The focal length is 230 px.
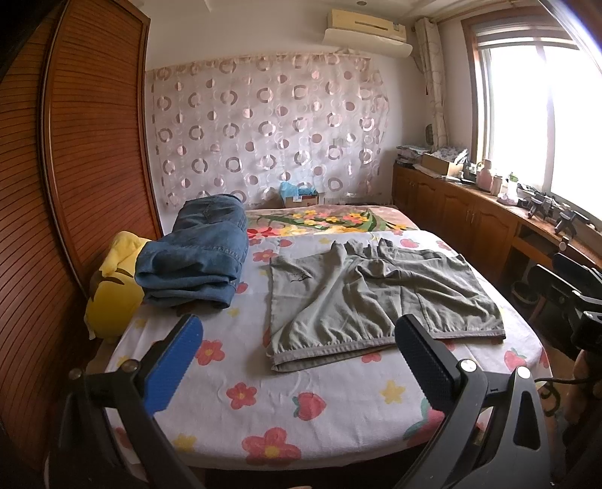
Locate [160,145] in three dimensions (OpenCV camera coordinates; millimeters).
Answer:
(-1308, -1007, 1740)

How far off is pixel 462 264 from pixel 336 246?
0.933ft

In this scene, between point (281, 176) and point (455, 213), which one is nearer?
point (455, 213)

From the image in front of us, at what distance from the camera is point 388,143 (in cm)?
204.5

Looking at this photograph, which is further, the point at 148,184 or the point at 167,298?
the point at 148,184

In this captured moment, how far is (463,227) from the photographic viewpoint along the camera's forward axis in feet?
4.43

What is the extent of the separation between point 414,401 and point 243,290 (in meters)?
0.31

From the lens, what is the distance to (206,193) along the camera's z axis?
80.79 inches

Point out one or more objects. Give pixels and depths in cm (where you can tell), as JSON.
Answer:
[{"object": "yellow plush toy", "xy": [113, 286], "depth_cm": 46.9}, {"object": "flowered sheet", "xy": [240, 376], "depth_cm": 23.5}, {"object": "wooden wardrobe", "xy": [75, 150]}, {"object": "low cabinet", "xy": [470, 214], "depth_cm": 127.1}]

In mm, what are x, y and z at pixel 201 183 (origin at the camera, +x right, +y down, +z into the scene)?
(-928, -647, 1998)

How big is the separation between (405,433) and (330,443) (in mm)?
77

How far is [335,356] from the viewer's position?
25.9 cm

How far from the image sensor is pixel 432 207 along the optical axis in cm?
168.9

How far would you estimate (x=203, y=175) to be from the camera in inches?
77.49

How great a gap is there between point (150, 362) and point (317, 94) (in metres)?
2.27

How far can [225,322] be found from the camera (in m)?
0.31

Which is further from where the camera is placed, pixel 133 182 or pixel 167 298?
pixel 133 182

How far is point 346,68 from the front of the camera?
1.66 meters
